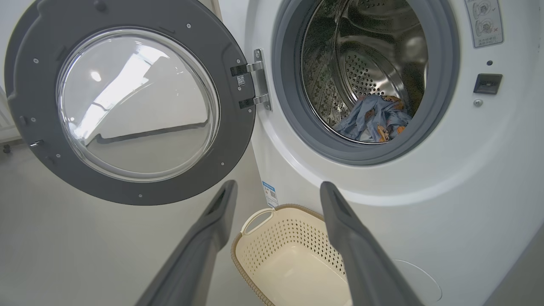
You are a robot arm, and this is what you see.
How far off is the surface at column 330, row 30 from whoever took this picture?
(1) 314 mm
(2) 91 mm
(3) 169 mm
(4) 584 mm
(4) 584 mm

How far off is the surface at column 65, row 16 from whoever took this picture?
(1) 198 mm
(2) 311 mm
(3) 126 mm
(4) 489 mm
(2) 311 mm

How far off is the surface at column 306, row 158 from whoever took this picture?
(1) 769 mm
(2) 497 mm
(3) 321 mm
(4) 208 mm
(2) 497 mm

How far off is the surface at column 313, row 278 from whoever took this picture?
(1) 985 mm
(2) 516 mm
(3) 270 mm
(2) 516 mm

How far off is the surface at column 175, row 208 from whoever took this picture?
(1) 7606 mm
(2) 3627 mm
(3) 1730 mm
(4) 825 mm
(4) 825 mm

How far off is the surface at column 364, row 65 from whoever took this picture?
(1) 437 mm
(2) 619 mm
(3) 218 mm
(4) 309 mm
(2) 619 mm

